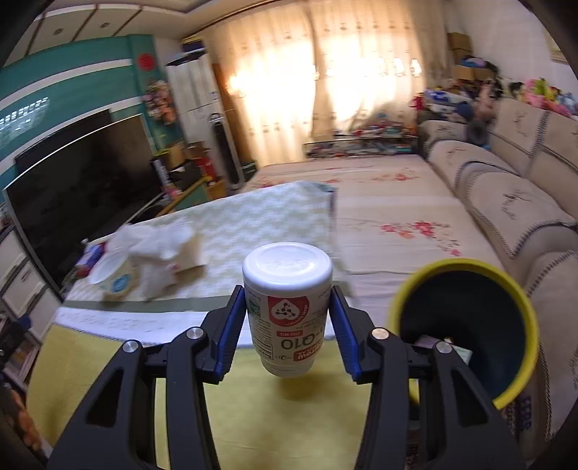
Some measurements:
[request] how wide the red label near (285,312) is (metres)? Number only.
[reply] 0.018
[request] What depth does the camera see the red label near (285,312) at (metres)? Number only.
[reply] 0.101
